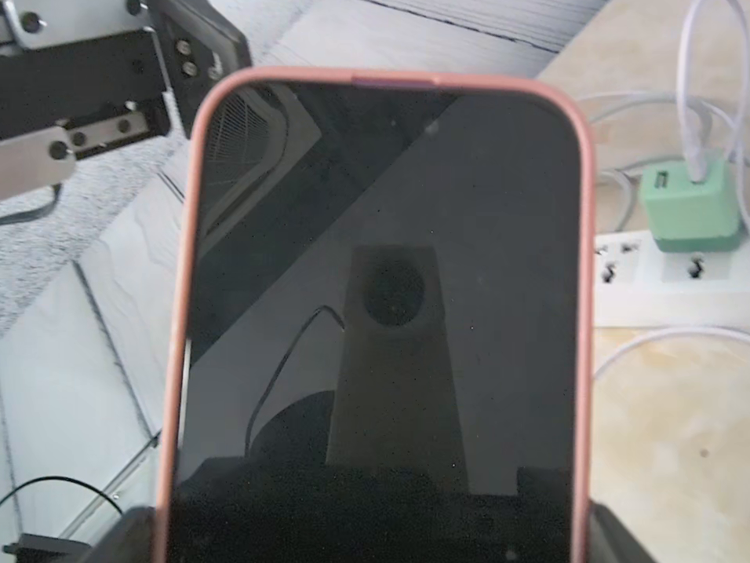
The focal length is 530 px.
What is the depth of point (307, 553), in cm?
8.4
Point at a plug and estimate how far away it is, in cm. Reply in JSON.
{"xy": [692, 209], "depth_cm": 28.4}
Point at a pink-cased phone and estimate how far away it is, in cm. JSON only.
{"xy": [263, 74], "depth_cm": 9.0}
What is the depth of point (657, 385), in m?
0.30
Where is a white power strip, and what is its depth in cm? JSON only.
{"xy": [655, 287], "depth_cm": 30.4}
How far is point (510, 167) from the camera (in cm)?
8.8
